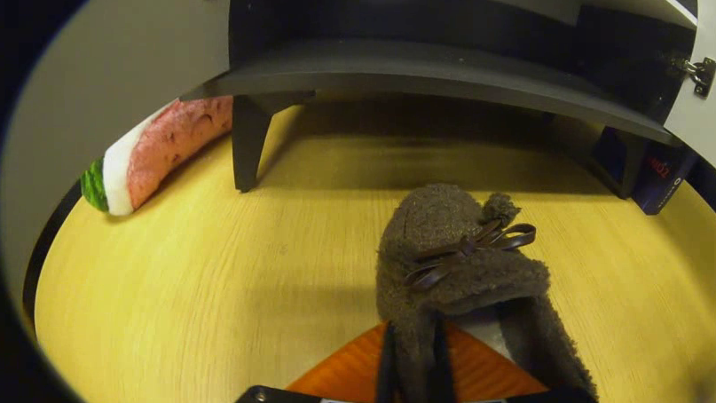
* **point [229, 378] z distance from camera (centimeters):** 12.8
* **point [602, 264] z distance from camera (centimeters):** 17.7
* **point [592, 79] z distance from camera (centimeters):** 28.8
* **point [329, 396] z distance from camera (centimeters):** 7.5
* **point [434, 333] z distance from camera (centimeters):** 11.8
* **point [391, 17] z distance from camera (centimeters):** 34.0
